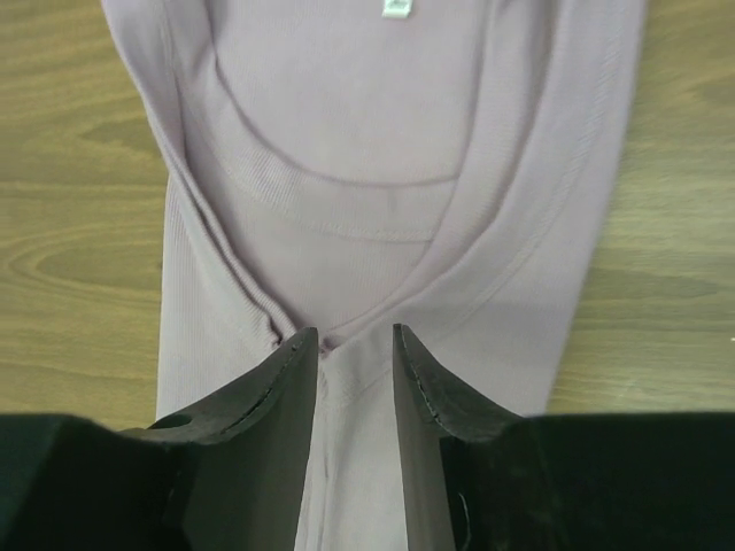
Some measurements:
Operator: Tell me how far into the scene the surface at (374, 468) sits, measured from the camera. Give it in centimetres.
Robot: Somewhere near 22.0 cm.
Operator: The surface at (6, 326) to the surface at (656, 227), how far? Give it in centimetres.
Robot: 37.1 cm or so.
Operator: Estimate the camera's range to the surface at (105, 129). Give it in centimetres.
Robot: Around 24.9 cm.
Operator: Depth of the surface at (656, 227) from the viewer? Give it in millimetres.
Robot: Roughly 174 mm from the viewpoint.
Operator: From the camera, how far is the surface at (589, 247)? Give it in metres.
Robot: 0.181 m, roughly.
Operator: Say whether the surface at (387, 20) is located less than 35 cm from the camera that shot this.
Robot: yes
